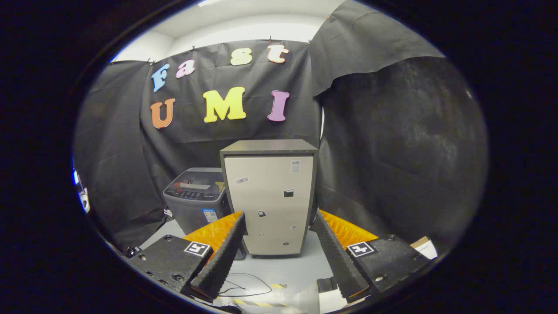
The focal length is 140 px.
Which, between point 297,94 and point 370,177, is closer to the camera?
point 370,177

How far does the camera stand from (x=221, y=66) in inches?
34.13

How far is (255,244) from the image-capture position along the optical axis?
2.290ft

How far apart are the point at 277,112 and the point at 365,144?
2.537 feet

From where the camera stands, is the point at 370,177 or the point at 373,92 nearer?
the point at 373,92

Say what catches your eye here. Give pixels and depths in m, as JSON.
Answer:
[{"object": "tall cabinet", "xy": [270, 196], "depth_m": 0.575}, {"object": "washing machine", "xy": [196, 198], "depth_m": 0.552}, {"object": "floor", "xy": [287, 268], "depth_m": 0.740}]

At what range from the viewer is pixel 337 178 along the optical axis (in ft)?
3.183

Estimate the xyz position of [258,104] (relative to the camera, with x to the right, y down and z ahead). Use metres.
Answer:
(-0.196, -0.541, 1.050)

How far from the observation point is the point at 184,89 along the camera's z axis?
86.9 centimetres

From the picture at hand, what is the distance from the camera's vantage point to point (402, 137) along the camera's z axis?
1.258 feet

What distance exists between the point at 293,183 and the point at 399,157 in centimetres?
45.0

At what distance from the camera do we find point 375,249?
0.062m

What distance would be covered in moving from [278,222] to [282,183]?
0.820 ft

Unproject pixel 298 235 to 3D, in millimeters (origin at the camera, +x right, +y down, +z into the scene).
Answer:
(90, 470, 703)

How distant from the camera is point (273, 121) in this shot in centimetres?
115.0

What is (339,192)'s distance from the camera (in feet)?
3.120

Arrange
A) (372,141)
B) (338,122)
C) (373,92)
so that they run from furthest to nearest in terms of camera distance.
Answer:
1. (338,122)
2. (372,141)
3. (373,92)

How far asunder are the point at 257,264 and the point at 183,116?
1485 mm
